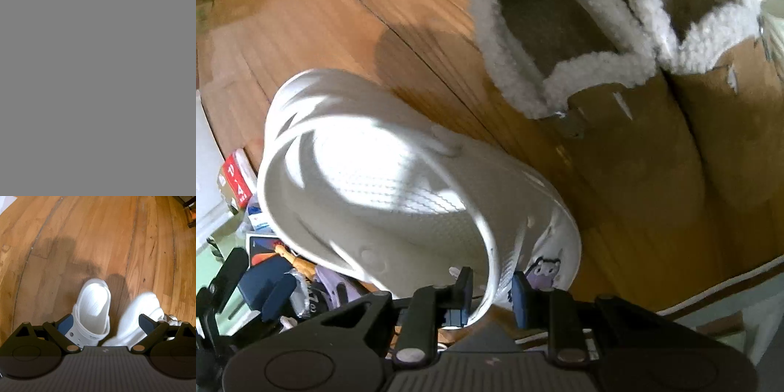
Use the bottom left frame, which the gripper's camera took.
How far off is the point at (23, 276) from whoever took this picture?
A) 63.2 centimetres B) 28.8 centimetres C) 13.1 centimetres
B
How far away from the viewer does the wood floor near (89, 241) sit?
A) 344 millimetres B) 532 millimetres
A
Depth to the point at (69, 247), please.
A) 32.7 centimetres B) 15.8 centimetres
A
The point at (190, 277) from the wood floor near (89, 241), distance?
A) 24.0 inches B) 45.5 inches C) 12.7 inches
A
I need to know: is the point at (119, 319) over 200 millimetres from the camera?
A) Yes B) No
A
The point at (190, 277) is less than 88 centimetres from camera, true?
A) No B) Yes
B
